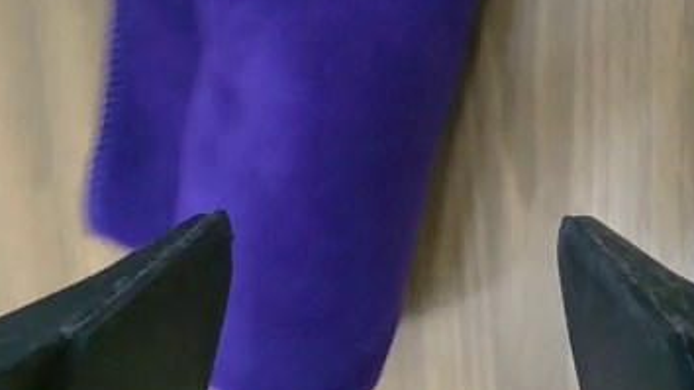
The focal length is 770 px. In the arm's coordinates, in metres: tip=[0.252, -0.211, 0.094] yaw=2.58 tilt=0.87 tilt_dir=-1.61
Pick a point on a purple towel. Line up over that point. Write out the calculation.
Purple towel: pixel (285, 87)
Where the gripper would land: (539, 166)
Error right in the image ~ -0.047 m
Error up in the image ~ 0.024 m
Image right, in the arm's axes = (cos(yaw), sin(yaw)) = (cos(2.58), sin(2.58)) = (-0.846, 0.533)
Image up, in the arm's axes = (-sin(yaw), cos(yaw)) = (-0.533, -0.846)
Move = error right * image right + error up * image up = -0.047 * (-0.846, 0.533) + 0.024 * (-0.533, -0.846) = (0.027, -0.045) m
New position = tip + move = (0.252, -0.211) + (0.027, -0.045) = (0.279, -0.256) m
Distance to move = sqrt(0.027**2 + (-0.045)**2) = 0.052 m
Lined up before the move (within 0.02 m)? 0.052 >= 0.02, so no
